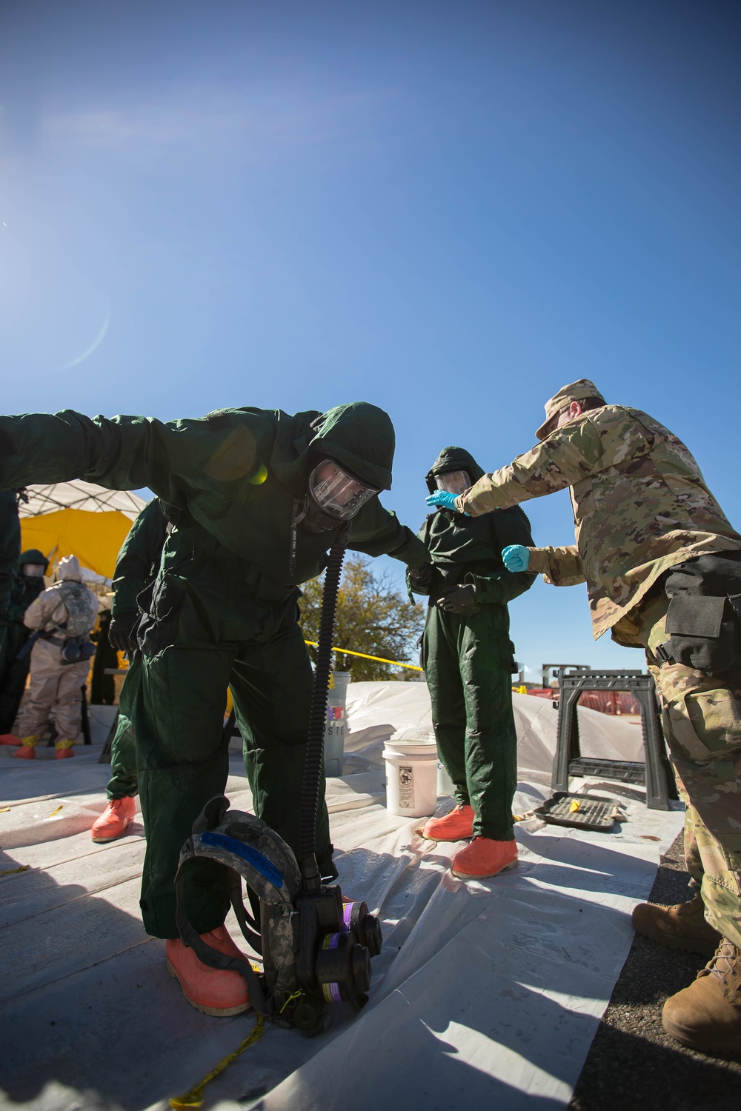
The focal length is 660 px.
Question: Which sits in front relative to the camera, the tan combat boot at x=678, y=926 or the orange rubber boot at x=208, y=979? Format: JSON
Answer: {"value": "orange rubber boot"}

Question: which of the point at x=278, y=923 and the point at x=585, y=472 does the camera see from farther away
Format: JSON
Answer: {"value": "point at x=585, y=472"}

Question: From the camera, how far is the black breathing hose at x=319, y=717 in m? Format: JSON
Answer: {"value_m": 1.59}

Question: depth of the point at x=710, y=663
Answer in m. Format: JSON
Answer: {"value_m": 1.51}

Question: Estimate the camera's range to the point at x=337, y=475. Answer in m. Format: JSON
Answer: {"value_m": 1.70}

Question: Judging from the image, how far is the orange rubber boot at x=208, y=979 from the tan combat boot at x=678, y=926 in m? Format: JSON
Answer: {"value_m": 1.27}

Question: Estimate the distance that separates the point at x=278, y=923 and the black breathing hose at x=319, y=717. Answer in m. Format: JSON
Answer: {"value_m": 0.44}

